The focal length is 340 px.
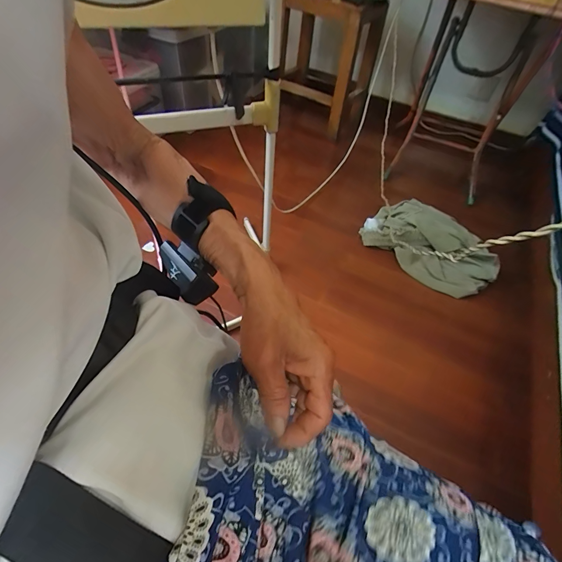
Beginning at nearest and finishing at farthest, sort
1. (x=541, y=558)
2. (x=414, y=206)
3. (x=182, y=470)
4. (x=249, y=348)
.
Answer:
(x=182, y=470), (x=249, y=348), (x=541, y=558), (x=414, y=206)

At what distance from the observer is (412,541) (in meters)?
0.247

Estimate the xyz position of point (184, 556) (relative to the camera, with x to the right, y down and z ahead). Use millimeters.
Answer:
(-47, 135, 166)

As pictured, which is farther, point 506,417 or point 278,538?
point 506,417

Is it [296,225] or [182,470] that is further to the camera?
[296,225]

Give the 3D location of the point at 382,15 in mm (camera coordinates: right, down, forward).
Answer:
(293, -768, 981)

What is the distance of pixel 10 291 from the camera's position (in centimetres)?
12.4

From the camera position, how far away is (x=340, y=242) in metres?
1.004

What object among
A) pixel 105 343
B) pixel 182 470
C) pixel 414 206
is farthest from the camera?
pixel 414 206

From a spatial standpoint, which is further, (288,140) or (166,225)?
(288,140)

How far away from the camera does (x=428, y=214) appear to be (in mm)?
950

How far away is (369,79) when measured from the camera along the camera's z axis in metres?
1.200

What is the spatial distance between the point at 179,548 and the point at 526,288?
0.932 m

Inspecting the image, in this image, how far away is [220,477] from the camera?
18.7 centimetres

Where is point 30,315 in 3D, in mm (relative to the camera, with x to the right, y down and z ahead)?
(-96, 13, 130)

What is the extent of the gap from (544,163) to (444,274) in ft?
1.379

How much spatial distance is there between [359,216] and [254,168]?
444 mm

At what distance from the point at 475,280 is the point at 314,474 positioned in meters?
0.809

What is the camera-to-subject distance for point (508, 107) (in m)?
1.023

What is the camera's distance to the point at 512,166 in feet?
3.451

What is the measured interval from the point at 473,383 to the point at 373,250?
0.421 m

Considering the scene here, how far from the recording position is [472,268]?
0.892 m

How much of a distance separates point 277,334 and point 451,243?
822 mm
